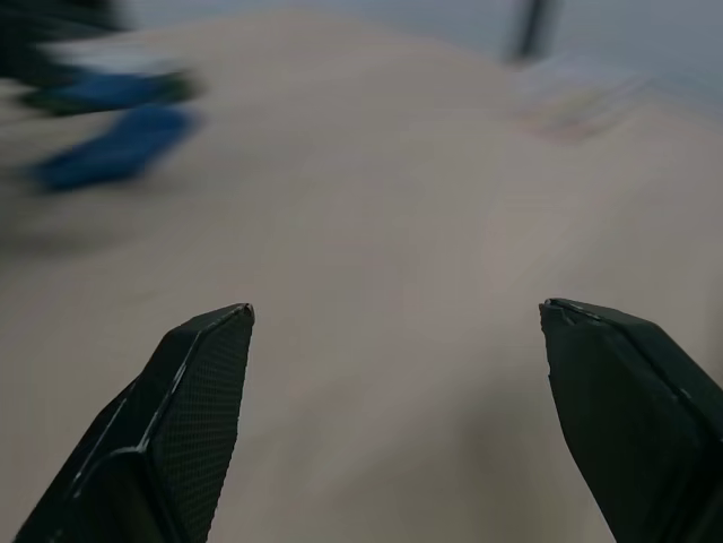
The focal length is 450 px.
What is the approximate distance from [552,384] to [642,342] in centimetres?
2.8

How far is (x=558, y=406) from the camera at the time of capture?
9.1 cm

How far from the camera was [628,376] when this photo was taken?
6.7 centimetres

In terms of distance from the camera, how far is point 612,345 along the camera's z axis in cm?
7.2

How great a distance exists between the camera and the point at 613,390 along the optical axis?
7.0cm

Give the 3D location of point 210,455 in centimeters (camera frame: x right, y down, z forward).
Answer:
(-2.4, 3.0, 7.2)

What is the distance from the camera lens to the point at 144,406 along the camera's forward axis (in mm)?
61

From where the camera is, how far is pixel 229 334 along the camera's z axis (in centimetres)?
8.7

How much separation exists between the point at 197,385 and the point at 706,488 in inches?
2.81

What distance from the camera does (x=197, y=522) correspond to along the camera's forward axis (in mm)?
66

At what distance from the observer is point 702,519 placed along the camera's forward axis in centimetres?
5.8

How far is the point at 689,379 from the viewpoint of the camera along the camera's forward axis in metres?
0.062

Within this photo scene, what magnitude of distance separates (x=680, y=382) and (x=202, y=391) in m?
0.071

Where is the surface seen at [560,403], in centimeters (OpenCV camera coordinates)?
(4.2, 2.7, 9.0)

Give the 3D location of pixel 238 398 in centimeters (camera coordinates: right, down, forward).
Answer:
(-2.3, 2.6, 8.9)
